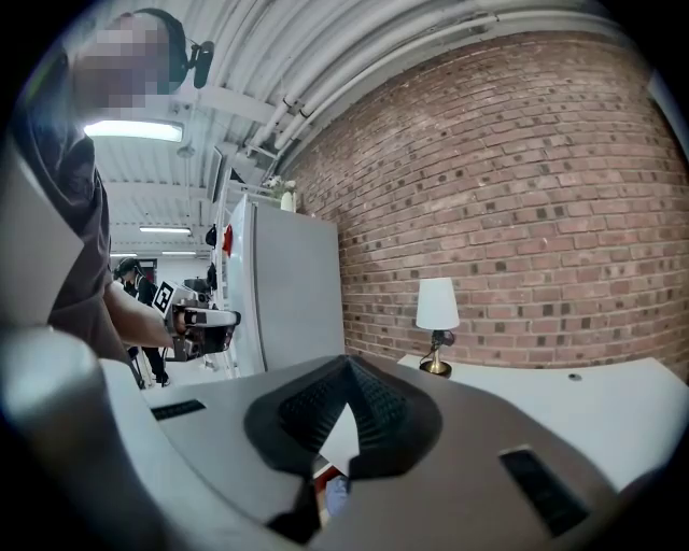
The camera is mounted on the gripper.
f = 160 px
Along the viewing direction, how far away is the surface at (320, 295)?
84.9 cm
Which has the larger distance to the camera, the surface at (286, 304) or the surface at (383, 280)?
the surface at (383, 280)
Where along the depth axis is the surface at (354, 295), counting from the camera?
98.7 cm
